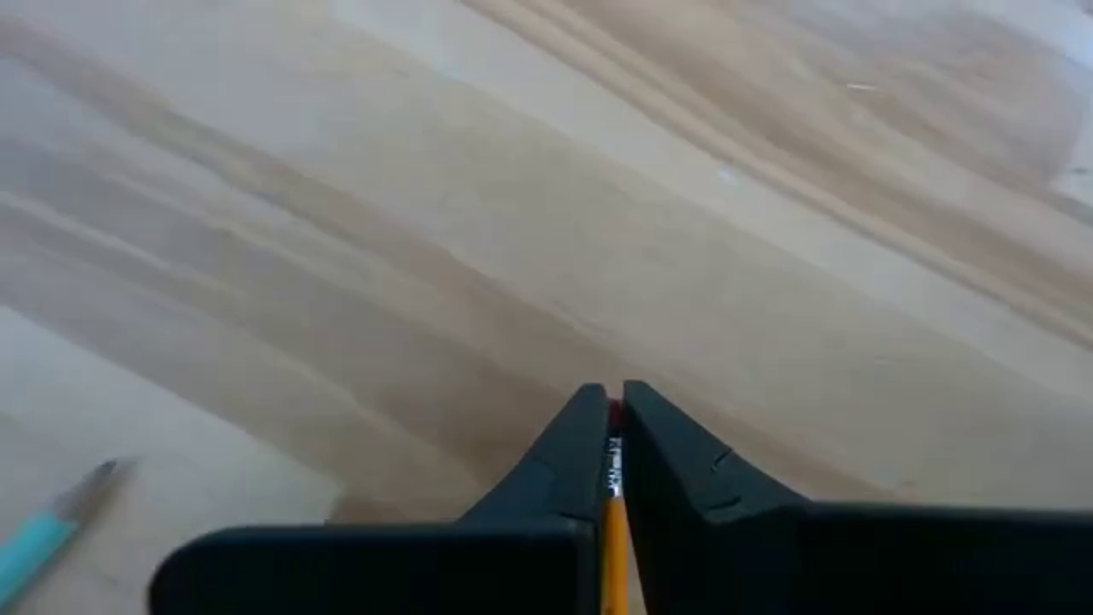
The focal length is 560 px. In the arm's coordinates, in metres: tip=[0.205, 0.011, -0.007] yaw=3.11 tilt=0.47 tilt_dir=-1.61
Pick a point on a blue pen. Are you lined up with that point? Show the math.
Blue pen: at (36, 544)
Going straight down, the gripper lands at: (607, 400)
Offset right in the image ~ -0.112 m
Offset up in the image ~ -0.028 m
Image right, in the arm's axes = (cos(yaw), sin(yaw)) = (cos(3.11), sin(3.11)) = (-1.000, 0.032)
Image up, in the arm's axes = (-sin(yaw), cos(yaw)) = (-0.032, -1.000)
Move = offset right * image right + offset up * image up = -0.112 * (-1.000, 0.032) + (-0.028) * (-0.032, -1.000) = (0.113, 0.024) m
Goal = tip + move = (0.205, 0.011) + (0.113, 0.024) = (0.318, 0.035) m
Length of the move = sqrt(0.113**2 + 0.024**2) = 0.116 m
Lined up (within 0.02 m)? 0.116 >= 0.02, so no
